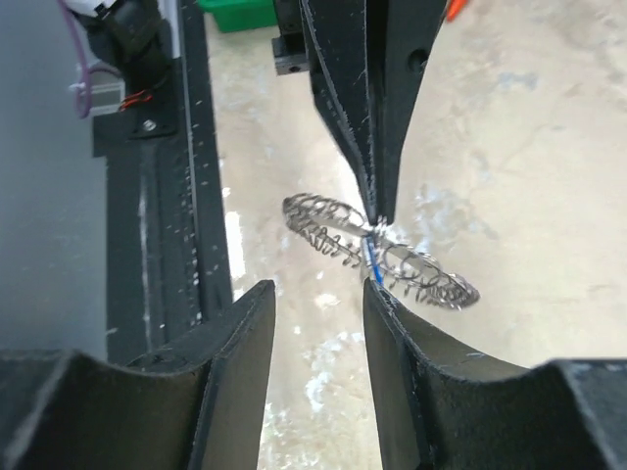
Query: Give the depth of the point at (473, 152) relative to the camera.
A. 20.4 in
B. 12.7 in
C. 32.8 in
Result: A
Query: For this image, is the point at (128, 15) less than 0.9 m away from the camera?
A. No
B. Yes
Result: B
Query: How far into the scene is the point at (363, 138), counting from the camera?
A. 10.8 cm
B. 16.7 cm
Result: B
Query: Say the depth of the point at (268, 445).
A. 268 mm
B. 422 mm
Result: B
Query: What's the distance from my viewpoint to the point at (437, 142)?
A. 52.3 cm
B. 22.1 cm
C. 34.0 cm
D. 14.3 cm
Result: A
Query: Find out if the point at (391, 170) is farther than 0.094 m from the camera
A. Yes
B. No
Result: A
